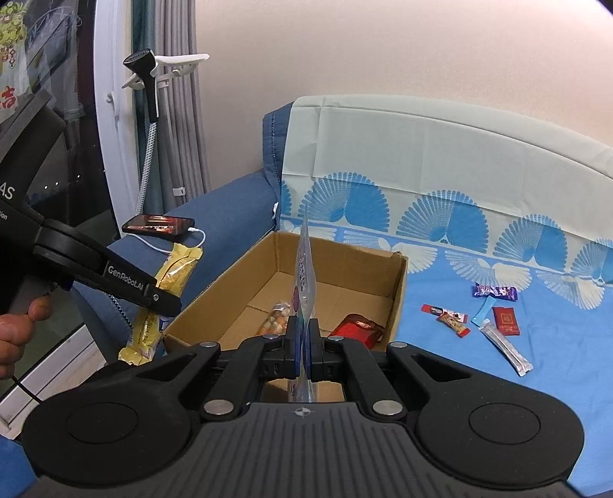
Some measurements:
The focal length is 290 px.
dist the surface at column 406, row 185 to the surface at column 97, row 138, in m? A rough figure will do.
Approximately 1.23 metres.

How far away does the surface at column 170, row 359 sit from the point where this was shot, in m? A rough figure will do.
Approximately 0.08 metres.

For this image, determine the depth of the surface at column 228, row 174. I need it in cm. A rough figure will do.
Approximately 121 centimetres.

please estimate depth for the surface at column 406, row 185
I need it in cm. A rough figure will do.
Approximately 75 centimetres.

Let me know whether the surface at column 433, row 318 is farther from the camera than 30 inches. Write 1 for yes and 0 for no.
0

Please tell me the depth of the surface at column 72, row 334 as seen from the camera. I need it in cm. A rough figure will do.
Approximately 90 centimetres.

